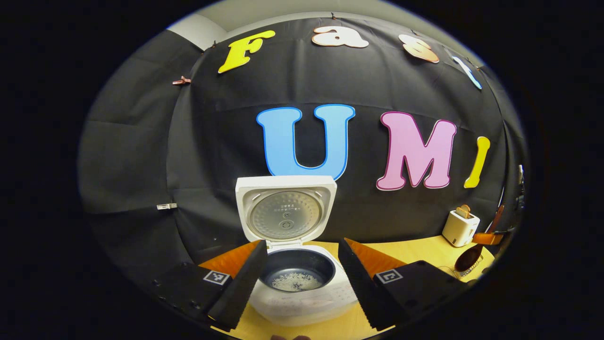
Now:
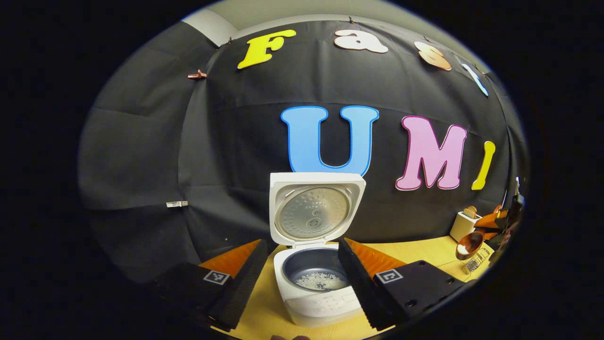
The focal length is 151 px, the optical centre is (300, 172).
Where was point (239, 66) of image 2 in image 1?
[219, 70]
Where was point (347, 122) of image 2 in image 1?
[321, 121]
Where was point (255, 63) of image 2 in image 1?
[235, 67]
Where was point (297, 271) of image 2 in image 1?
[274, 271]
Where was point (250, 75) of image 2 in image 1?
[230, 79]
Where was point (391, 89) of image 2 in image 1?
[370, 85]
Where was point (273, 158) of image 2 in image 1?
[252, 160]
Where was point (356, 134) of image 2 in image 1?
[332, 134]
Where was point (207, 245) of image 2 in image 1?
[198, 245]
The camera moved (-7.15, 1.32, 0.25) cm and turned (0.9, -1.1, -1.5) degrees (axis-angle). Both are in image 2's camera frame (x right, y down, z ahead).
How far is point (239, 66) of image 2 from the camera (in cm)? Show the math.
In image 1: (219, 70)
Lens distortion: too large to triangulate
Depth ≈ 49.8 cm
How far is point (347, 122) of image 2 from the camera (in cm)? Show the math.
In image 1: (321, 121)
Lens distortion: too large to triangulate
Depth ≈ 46.1 cm
